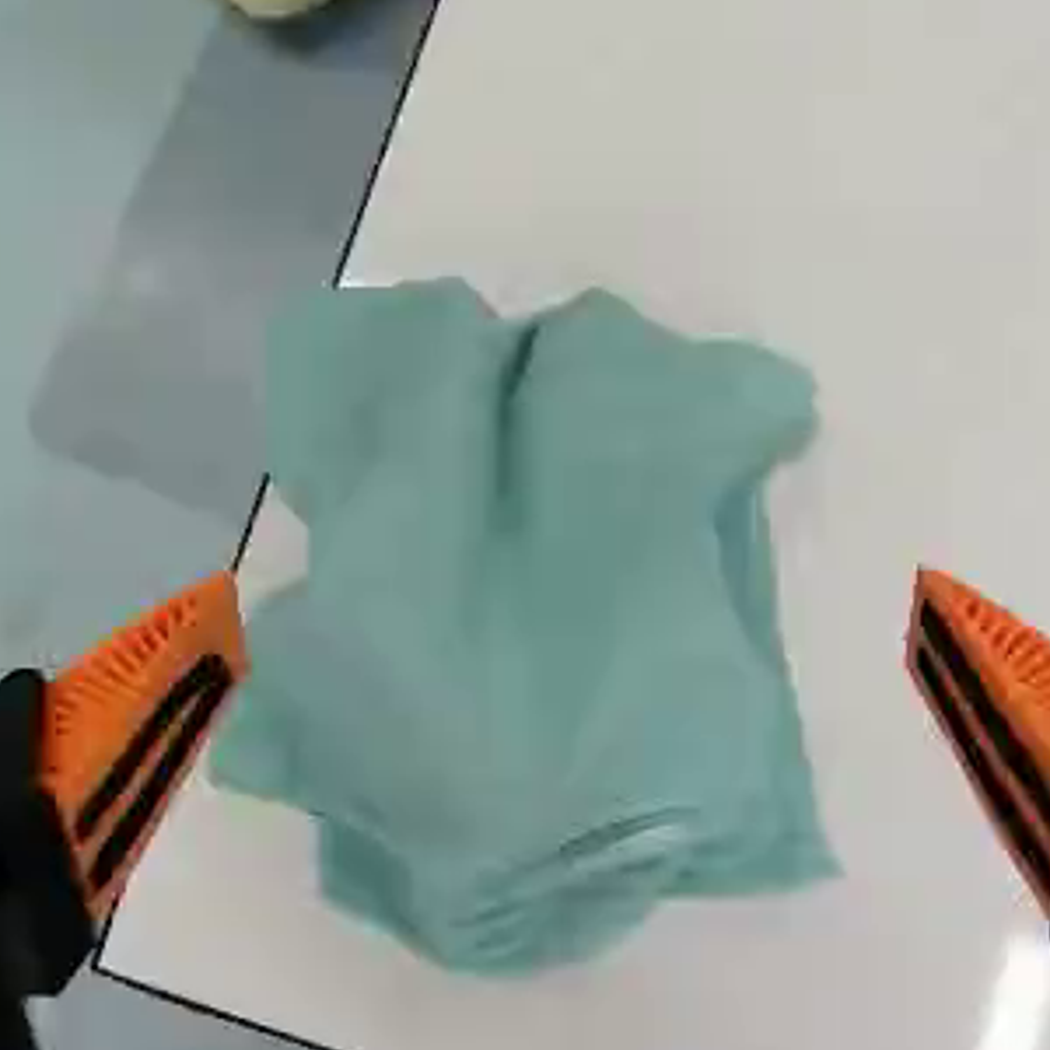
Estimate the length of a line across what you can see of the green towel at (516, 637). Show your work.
Real span: about 19.8 cm
Opposite edges: (504, 321), (529, 968)
Span in pixels = sqrt((529 - 504)^2 + (968 - 321)^2) = 647 px
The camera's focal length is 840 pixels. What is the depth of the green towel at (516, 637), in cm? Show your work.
Depth = focal length * real span / span in pixels = 840 * 19.8 / 647 = 25.7 cm
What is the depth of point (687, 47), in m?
0.333
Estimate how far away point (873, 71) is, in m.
0.331
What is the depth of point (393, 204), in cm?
32.2
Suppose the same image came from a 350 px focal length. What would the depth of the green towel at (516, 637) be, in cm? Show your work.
Depth = focal length * real span / span in pixels = 350 * 19.8 / 647 = 10.7 cm
